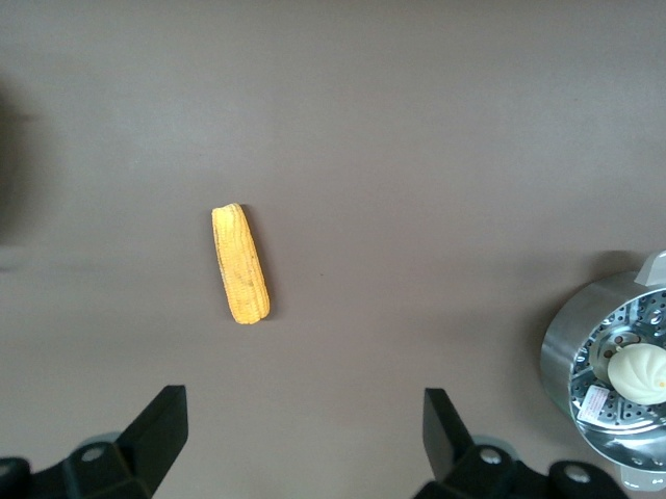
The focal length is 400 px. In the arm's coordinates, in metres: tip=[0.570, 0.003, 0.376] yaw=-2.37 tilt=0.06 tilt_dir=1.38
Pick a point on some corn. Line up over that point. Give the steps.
Corn: pixel (246, 290)
Where the gripper would land: (339, 253)
Offset right in the image ≈ -0.116 m
Offset up in the image ≈ -0.040 m
Image right, in the arm's axes = (cos(yaw), sin(yaw)) = (cos(-2.37), sin(-2.37)) = (-0.717, -0.697)
Image up, in the arm's axes = (-sin(yaw), cos(yaw)) = (0.697, -0.717)
Move = offset right × image right + offset up × image up = -0.116 × (-0.717, -0.697) + (-0.040) × (0.697, -0.717) = (0.055, 0.110) m
Target = tip + move = (0.570, 0.003) + (0.055, 0.110) = (0.625, 0.113) m
Distance to move = √(0.055² + 0.110²) = 0.123 m
Already lined up (within 0.02 m)? 0.123 ≥ 0.02, so no
